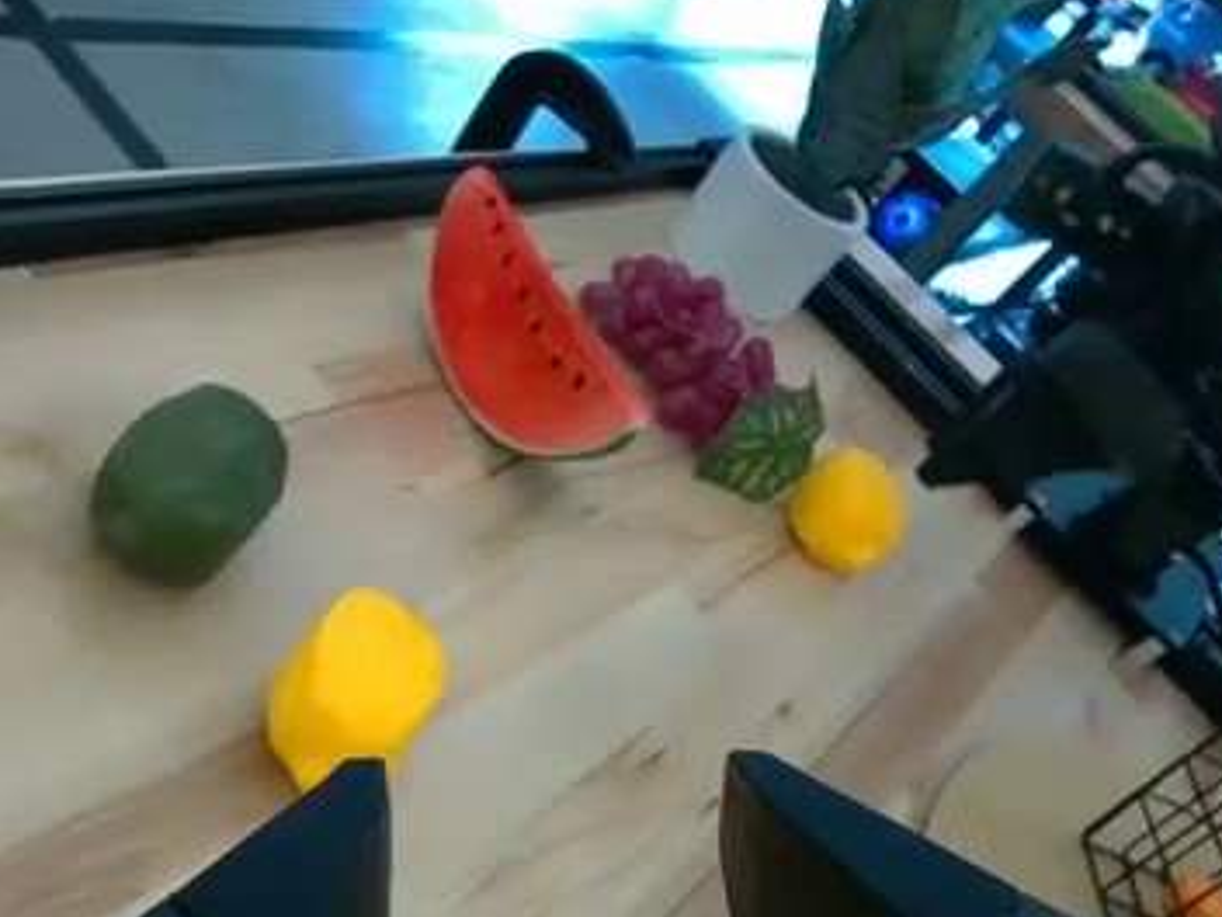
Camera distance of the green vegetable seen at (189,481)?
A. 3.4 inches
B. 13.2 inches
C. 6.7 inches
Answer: B
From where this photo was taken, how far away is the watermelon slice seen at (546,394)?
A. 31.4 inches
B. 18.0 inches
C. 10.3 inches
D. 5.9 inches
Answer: B
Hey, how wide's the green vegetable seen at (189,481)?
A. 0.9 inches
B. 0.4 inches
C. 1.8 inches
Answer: C
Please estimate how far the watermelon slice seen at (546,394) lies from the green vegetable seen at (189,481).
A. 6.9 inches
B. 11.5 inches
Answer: A
